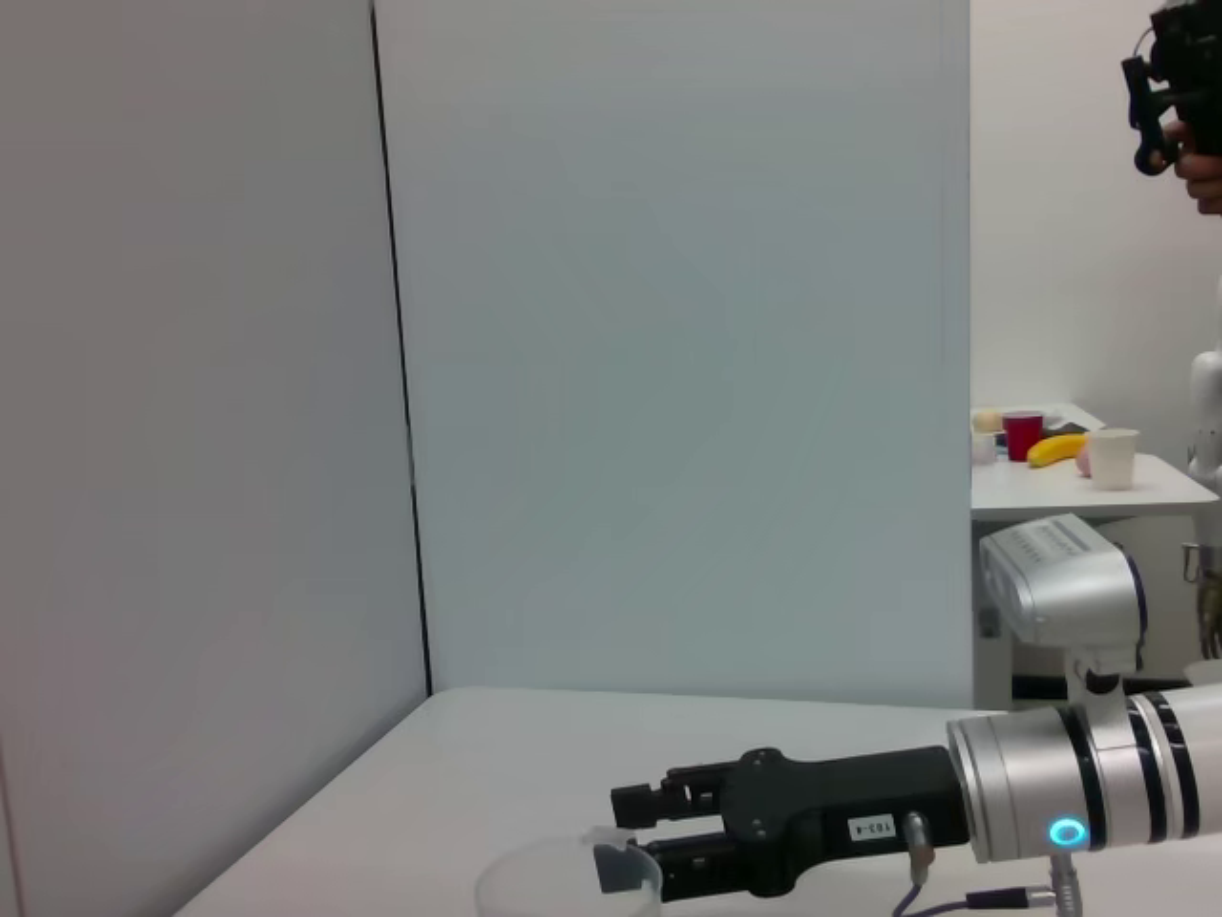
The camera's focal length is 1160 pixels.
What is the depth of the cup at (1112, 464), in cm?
164.3
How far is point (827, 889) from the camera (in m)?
0.566
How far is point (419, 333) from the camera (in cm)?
84.6
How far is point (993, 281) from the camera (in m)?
2.296
